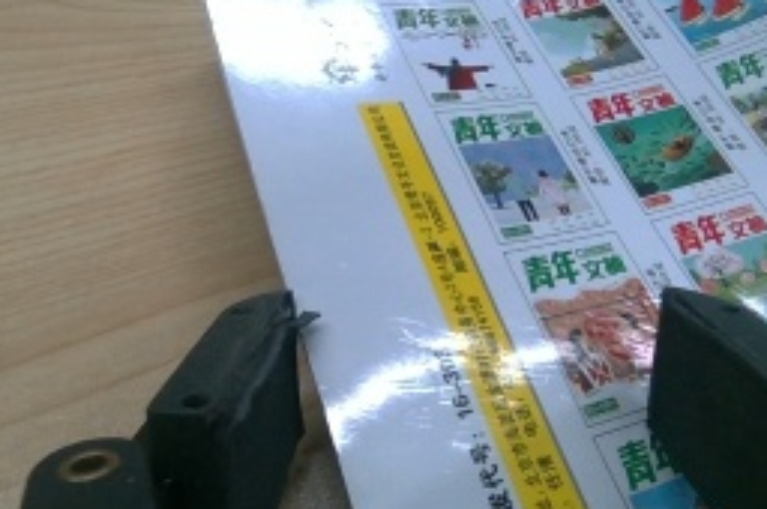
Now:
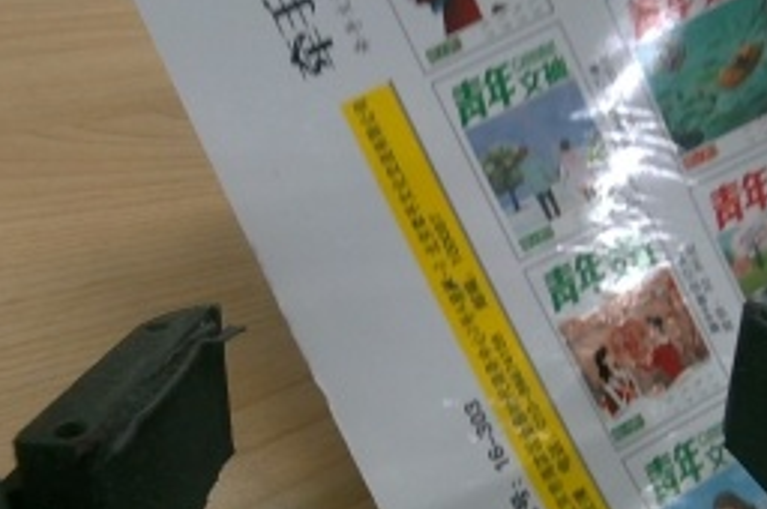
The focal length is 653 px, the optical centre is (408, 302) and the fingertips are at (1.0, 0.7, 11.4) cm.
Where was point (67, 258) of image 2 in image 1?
[92, 127]
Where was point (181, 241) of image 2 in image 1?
[209, 107]
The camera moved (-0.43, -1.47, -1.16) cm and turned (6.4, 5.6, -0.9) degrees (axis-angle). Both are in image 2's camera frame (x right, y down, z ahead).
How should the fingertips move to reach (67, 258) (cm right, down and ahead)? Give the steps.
Same point in image 1: (92, 127)
Lens distortion: small
Corrected for the turn = (92, 127) rotated by (-6.4, -5.6, 0.9) degrees = (20, 191)
Shift in y = 191 - 258 = -67 px
Pixels from centre = 191 - 302 = -111 px
Depth = (focal length * move down - pixels from centre * move ahead) / shift = (653 * (-1.47) - (-111) * (-1.16)) / (-67) = (-959.91 - 128.76) / (-67) = -1088.67 / (-67) = 16.2 cm
Right of the camera = (x - centre x) * depth / focal length = (67 - 408) * 16.2 / 653 = -8.5 cm
Down from the camera = (y - centre y) * depth / focal length = (258 - 302) * 16.2 / 653 = -1.1 cm
From the fingertips = (right, down, depth) - fingertips = (-8.5, -1.1, 16.2) - (1.0, 0.7, 11.4) = (-9.5, -1.8, 4.8) cm
Would the fingertips close on that exact spot? no
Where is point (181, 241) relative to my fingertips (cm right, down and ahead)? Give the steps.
Same point in image 1: (209, 107)
Lens distortion: small
Corrected for the turn = (209, 107) rotated by (-6.4, -5.6, 0.9) degrees = (146, 175)
Shift in y = 175 - 241 = -66 px
Pixels from centre = 175 - 302 = -127 px
Depth = (focal length * move down - pixels from centre * move ahead) / shift = (653 * (-1.47) - (-127) * (-1.16)) / (-66) = (-959.91 - 147.32) / (-66) = -1107.23 / (-66) = 16.8 cm
Right of the camera = (x - centre x) * depth / focal length = (181 - 408) * 16.8 / 653 = -5.8 cm
Down from the camera = (y - centre y) * depth / focal length = (241 - 302) * 16.8 / 653 = -1.6 cm
From the fingertips = (right, down, depth) - fingertips = (-5.8, -1.6, 16.8) - (1.0, 0.7, 11.4) = (-6.8, -2.3, 5.4) cm
Would the fingertips close on that exact spot? no
